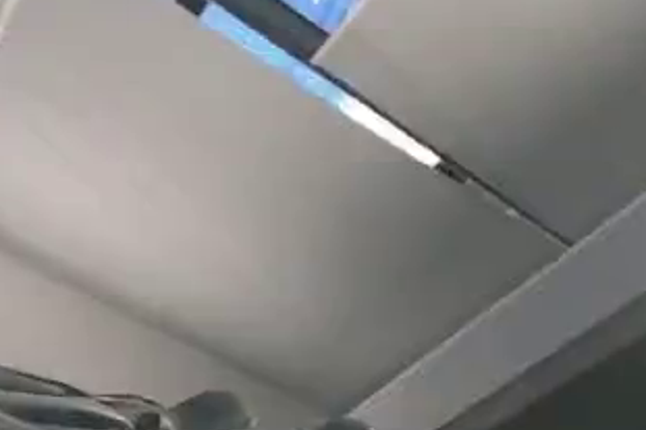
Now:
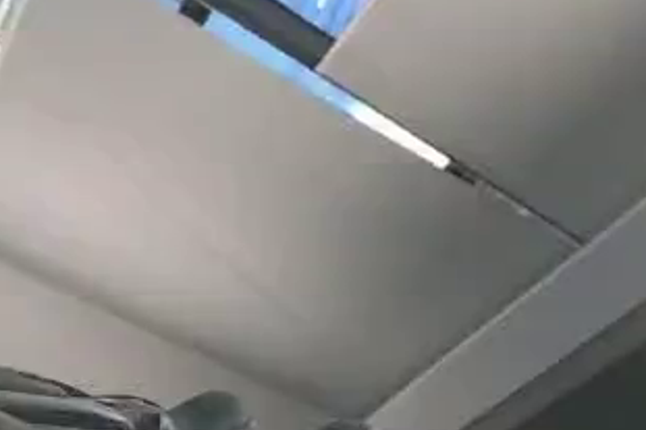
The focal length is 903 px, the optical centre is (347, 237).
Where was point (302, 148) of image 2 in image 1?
[294, 141]
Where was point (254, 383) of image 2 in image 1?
[243, 376]
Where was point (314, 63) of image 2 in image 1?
[308, 57]
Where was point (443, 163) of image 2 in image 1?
[433, 161]
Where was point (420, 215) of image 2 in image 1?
[409, 213]
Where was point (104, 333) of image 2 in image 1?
[91, 320]
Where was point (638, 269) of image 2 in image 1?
[624, 271]
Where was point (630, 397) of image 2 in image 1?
[611, 398]
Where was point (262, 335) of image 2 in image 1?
[249, 326]
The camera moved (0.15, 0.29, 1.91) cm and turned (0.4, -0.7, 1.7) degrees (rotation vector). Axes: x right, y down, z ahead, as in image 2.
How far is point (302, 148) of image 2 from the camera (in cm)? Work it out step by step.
In image 1: (294, 141)
Lens distortion: small
Corrected for the turn = (294, 141) rotated by (-0.4, 0.7, -1.7) degrees = (302, 149)
Disparity in y = 149 - 148 = 1 px, too small to triangulate
Depth: about 345.6 cm
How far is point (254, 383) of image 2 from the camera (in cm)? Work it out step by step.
In image 1: (243, 376)
Lens distortion: small
Corrected for the turn = (243, 376) rotated by (-0.4, 0.7, -1.7) degrees = (258, 385)
Disparity in x = 258 - 254 = 4 px, too small to triangulate
Depth: about 435.9 cm
